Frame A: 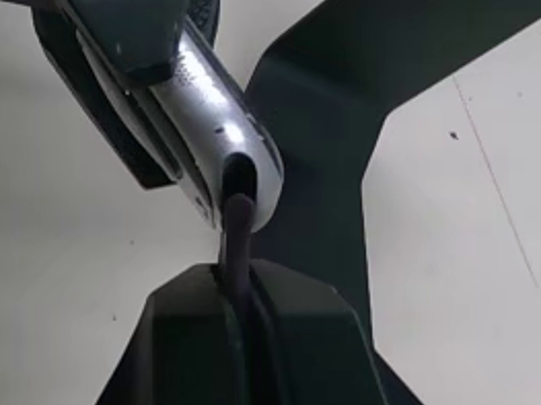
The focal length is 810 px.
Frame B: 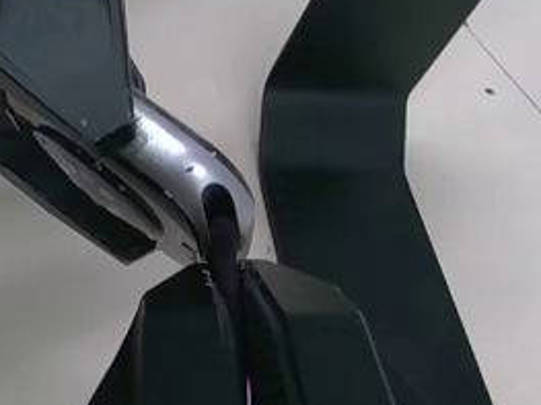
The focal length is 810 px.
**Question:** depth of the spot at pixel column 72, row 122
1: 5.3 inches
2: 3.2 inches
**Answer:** 2

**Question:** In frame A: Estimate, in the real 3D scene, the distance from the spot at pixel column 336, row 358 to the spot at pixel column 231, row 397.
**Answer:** 0.4 inches

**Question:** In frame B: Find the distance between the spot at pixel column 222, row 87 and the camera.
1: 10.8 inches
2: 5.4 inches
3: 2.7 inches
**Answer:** 1

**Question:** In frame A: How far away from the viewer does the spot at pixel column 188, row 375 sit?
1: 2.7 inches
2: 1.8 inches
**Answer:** 1

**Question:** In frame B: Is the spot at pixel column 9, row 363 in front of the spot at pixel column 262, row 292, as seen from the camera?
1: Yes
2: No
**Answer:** 2

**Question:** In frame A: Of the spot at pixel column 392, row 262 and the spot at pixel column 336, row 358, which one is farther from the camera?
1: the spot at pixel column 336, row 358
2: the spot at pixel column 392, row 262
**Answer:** 2

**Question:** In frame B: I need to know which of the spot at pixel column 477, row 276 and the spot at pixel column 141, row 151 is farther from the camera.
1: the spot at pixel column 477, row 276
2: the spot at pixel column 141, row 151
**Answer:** 1

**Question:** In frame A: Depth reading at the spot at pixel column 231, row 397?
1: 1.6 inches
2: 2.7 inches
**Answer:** 2

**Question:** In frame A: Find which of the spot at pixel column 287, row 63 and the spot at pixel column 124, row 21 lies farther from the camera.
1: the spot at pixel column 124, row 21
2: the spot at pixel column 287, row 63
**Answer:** 2

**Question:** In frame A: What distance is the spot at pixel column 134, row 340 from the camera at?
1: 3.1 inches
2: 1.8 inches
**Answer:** 1

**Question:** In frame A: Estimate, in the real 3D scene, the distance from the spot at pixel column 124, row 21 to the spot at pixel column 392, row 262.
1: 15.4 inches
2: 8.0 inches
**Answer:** 2

